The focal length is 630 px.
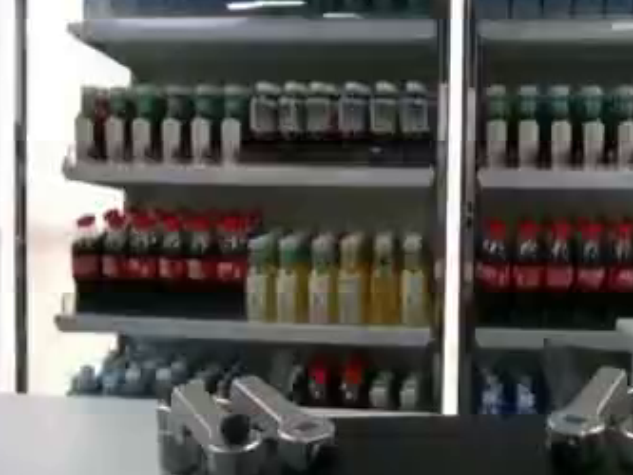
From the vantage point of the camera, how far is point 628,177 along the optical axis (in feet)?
4.279

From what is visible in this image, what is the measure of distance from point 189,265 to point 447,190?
2.138 ft

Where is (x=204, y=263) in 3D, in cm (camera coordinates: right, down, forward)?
(-25.7, 6.0, 154.1)

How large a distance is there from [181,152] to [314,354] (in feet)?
1.987

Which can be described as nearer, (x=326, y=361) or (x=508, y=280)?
(x=508, y=280)

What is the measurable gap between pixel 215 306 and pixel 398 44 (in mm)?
771

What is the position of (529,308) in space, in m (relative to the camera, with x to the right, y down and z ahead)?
(0.493, 0.165, 1.406)

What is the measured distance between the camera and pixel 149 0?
1619 mm

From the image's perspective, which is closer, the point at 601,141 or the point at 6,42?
the point at 601,141

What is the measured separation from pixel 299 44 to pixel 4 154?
130.4 centimetres

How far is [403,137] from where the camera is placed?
1.489 m

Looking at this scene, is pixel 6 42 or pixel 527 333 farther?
pixel 6 42

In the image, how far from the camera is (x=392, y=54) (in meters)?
1.568

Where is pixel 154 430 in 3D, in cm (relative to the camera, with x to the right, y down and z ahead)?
(-15.8, 19.2, 66.0)

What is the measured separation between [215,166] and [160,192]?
36.7cm

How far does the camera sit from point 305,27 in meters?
1.497

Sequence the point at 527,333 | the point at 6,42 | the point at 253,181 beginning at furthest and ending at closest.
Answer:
the point at 6,42 → the point at 253,181 → the point at 527,333

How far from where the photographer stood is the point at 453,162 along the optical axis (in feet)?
4.120

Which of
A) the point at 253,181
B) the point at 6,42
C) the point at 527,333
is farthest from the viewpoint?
the point at 6,42

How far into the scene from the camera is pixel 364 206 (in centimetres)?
178.4

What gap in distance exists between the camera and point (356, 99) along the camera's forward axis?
150.2 centimetres

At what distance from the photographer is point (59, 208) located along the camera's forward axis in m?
2.255

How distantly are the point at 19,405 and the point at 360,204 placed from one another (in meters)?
1.164
